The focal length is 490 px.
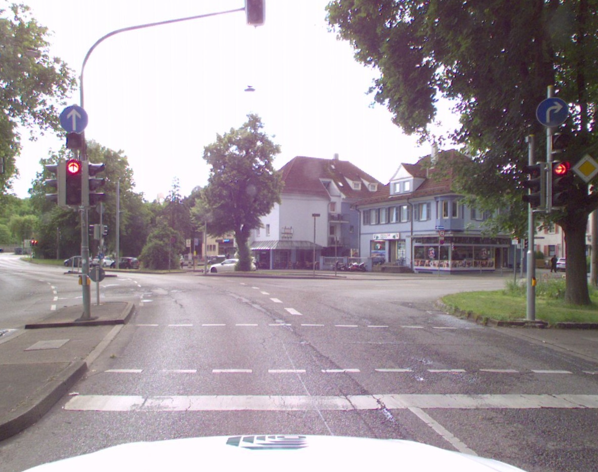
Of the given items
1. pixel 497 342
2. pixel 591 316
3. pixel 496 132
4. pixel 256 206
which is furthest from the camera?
pixel 256 206

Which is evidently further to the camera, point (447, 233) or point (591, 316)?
point (447, 233)

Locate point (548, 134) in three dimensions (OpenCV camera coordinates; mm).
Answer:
(6422, -2604, 13443)

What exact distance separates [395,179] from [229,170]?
2293 cm

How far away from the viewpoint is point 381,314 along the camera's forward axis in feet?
41.1

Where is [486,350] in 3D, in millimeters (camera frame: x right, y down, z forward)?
(2946, 1802, 8032)

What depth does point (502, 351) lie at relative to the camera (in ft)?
26.4

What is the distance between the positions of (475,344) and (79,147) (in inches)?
326

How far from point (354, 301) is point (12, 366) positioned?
11.7 meters

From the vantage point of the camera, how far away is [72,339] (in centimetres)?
826

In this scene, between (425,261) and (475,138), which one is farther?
(425,261)

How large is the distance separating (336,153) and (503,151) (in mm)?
54226

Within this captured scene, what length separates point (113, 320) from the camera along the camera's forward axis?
32.7 ft

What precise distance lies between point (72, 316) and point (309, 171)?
53065 millimetres

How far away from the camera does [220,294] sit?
58.2ft

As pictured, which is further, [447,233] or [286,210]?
[286,210]

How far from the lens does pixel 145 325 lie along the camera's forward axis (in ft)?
32.6

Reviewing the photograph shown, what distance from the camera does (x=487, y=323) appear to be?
11196 millimetres

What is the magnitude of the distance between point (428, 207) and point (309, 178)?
1844 cm

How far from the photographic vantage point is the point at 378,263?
52.6 meters

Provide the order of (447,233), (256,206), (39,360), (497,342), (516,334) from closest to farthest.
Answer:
(39,360) → (497,342) → (516,334) → (256,206) → (447,233)

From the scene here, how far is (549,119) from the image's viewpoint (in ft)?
34.4

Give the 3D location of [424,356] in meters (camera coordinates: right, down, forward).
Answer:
(1.81, 1.76, 7.37)
